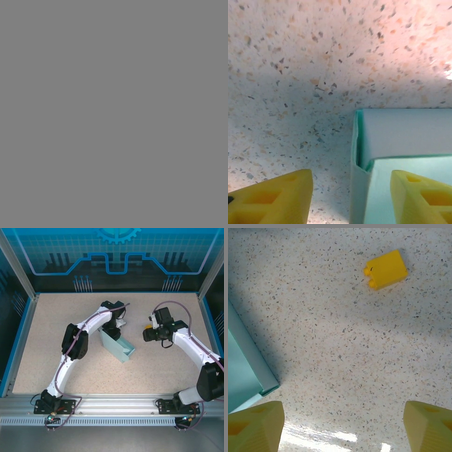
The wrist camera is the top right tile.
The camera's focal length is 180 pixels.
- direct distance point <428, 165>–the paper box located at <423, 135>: 1.7 inches
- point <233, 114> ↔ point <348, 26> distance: 2.9 inches
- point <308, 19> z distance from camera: 3.0 inches
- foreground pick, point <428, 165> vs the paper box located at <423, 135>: The paper box located at <423, 135>
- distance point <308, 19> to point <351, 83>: 1.3 inches
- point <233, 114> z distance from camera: 3.9 inches
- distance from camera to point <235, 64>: 3.4 inches
